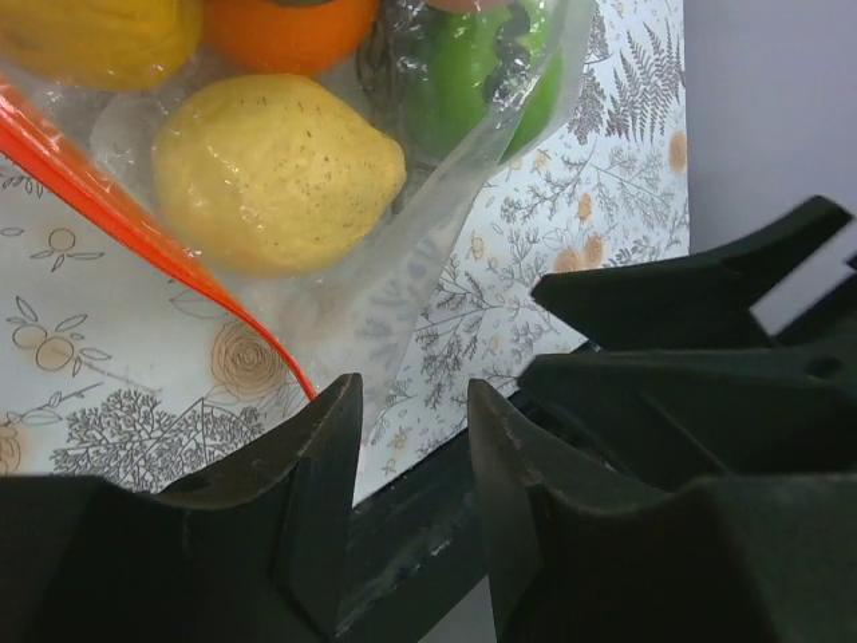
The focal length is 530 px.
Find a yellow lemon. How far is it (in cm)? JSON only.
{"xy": [275, 177], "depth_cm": 16.4}
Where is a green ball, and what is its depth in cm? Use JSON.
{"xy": [447, 101], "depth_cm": 21.8}
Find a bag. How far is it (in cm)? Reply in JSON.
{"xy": [292, 157], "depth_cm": 16.4}
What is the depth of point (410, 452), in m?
0.32
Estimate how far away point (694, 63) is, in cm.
52.7
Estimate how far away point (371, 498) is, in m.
0.30
